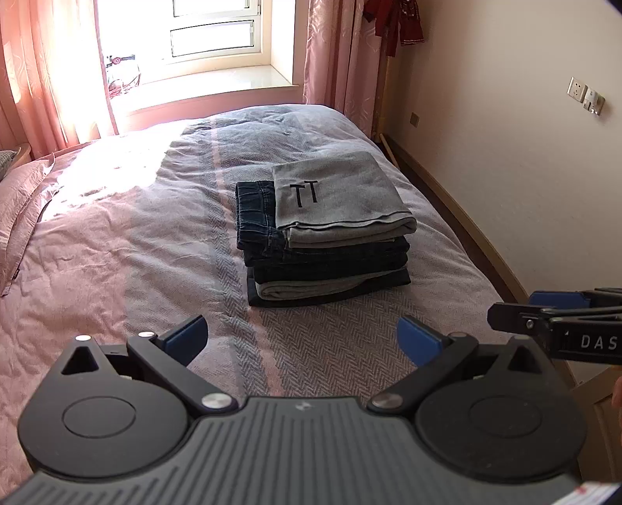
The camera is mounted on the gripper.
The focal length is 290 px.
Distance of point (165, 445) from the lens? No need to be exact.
4cm
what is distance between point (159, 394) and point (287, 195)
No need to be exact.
47cm
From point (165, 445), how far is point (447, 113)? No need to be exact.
189cm
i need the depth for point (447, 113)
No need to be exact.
148cm
